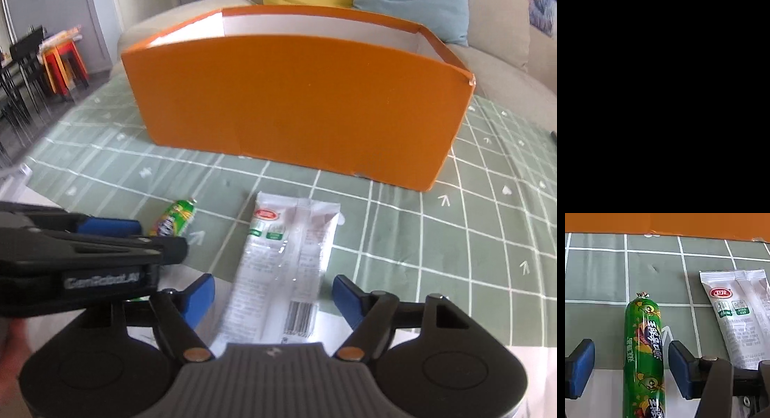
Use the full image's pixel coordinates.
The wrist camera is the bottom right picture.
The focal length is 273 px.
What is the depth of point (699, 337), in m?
0.18
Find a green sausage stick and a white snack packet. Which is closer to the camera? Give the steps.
Green sausage stick: at (644, 360), depth ≈ 13.7 cm
White snack packet: at (747, 316), depth ≈ 18.6 cm
Depths: 13.7 < 18.6
Closer: green sausage stick
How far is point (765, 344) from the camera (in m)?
0.17
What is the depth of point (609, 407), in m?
0.15
